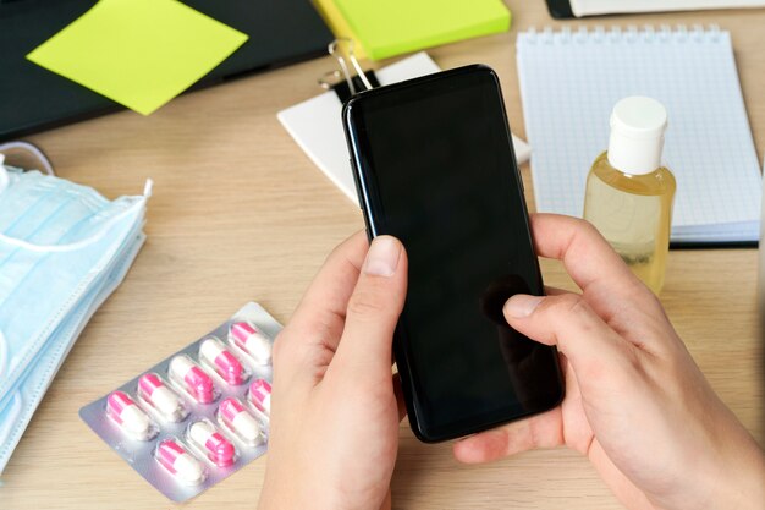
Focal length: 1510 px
Tell me the distance between the camera and the blister pack of pills. In centimetres, please. Don't use digits.
Answer:
Sixty-seven centimetres.
Tell me the distance between the camera and the spiral notebook. In centimetres, please. Don't use digits.
Answer:
Seventy-nine centimetres.
Tell me the distance between the camera and the black smartphone @ (452,248). In centimetres, please. Don't use digits.
Answer:
Sixty-four centimetres.
Tell me the distance between the camera and the hand sanitizer bottle. In centimetres, please. Don't use digits.
Answer:
Sixty-seven centimetres.
Tell me the distance between the camera and the white bottle cap. In centimetres, please. Don't use digits.
Answer:
Sixty-four centimetres.
Tell me the distance between the camera and pixel (598,37). In centimetres, please. Don't use digits.
Answer:
Eighty-four centimetres.
Find the distance between the blister pack of pills @ (194,409) and the hand sanitizer bottle @ (633,190). In centimetres, please. Don't use digits.
Answer:
Twenty-two centimetres.
